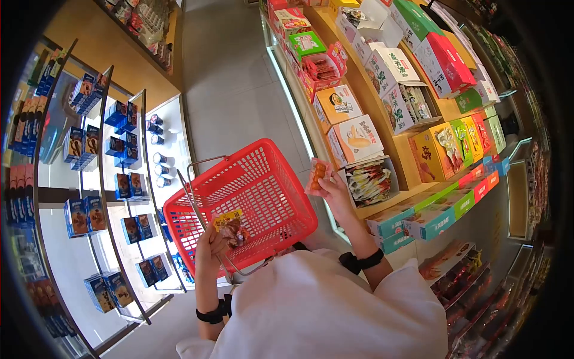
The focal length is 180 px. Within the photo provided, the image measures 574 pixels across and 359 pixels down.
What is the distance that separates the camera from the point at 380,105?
661 millimetres

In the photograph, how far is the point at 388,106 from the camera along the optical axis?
619 mm

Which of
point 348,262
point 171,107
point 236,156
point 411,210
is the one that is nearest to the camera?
point 348,262

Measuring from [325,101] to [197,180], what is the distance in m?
0.583

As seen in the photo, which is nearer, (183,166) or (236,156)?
(236,156)

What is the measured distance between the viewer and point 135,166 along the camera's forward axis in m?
1.347

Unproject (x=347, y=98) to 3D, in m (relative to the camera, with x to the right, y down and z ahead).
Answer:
(0.282, -0.356, 0.704)

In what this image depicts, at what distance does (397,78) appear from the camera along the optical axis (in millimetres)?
505

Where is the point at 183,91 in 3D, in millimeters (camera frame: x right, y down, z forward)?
(-985, -886, 1496)

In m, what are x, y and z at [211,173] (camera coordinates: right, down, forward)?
(-0.227, -0.023, 0.561)

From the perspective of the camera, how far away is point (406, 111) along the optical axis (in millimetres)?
511

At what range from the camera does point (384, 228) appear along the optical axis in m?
0.621

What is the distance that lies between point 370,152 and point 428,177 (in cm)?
28.4

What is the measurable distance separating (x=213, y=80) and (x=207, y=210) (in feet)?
4.380

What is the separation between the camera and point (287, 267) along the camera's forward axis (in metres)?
0.372

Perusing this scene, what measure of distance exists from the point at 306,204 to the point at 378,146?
1.327 feet

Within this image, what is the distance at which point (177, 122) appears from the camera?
71.10 inches

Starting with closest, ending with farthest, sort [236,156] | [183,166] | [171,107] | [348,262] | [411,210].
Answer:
[348,262] < [236,156] < [411,210] < [171,107] < [183,166]

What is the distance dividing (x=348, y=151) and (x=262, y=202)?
41.5 cm

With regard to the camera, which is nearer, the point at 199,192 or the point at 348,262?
the point at 348,262

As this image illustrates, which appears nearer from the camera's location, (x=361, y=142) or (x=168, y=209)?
(x=168, y=209)

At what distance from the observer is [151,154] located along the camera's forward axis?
126.9 cm

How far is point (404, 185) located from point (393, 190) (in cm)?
8.1
